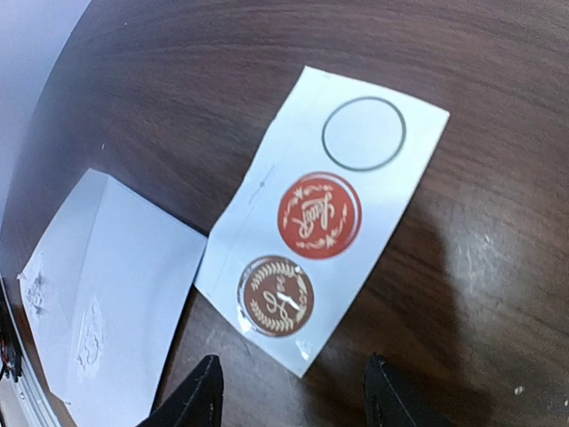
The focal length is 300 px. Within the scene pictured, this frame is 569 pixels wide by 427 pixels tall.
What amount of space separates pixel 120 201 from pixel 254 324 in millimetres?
121

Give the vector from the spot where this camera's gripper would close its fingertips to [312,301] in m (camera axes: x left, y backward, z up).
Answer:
(-0.007, -0.016, 0.021)

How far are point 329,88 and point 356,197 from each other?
50mm

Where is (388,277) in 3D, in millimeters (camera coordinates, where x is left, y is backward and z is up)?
(-34, -98, -22)

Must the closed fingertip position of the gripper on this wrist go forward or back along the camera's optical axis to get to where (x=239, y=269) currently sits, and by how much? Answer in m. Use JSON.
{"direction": "forward", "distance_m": 0.032}

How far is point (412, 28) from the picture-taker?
0.108 metres

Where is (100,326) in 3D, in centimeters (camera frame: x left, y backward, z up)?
(12.6, -16.4, -7.6)

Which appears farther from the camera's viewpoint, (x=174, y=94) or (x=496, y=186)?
(x=174, y=94)

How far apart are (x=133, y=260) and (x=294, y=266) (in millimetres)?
101

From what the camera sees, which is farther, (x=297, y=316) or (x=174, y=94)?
(x=174, y=94)

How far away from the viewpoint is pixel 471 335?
82mm

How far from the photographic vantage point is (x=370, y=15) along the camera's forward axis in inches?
4.65

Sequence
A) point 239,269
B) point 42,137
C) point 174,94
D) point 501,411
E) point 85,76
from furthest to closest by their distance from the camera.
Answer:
1. point 42,137
2. point 85,76
3. point 174,94
4. point 239,269
5. point 501,411

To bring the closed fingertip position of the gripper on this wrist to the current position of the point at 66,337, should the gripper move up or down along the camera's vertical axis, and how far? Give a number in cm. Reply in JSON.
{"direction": "down", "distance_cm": 4.9}

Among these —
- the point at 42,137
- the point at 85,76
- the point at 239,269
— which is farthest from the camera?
the point at 42,137

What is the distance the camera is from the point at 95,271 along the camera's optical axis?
17.4cm

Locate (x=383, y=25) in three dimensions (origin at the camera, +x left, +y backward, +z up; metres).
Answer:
(-0.043, -0.114, 0.085)

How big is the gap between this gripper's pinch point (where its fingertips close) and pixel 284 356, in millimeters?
18

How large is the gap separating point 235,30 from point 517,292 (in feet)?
0.622

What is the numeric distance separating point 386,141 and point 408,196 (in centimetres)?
2.2

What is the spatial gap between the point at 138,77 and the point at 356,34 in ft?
0.549

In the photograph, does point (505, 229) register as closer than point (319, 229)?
Yes

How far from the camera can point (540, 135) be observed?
80mm

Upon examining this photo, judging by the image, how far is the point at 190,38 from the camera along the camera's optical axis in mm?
175

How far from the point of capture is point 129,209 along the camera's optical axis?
0.166m

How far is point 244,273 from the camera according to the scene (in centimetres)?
12.3

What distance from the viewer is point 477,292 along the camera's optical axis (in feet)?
0.274
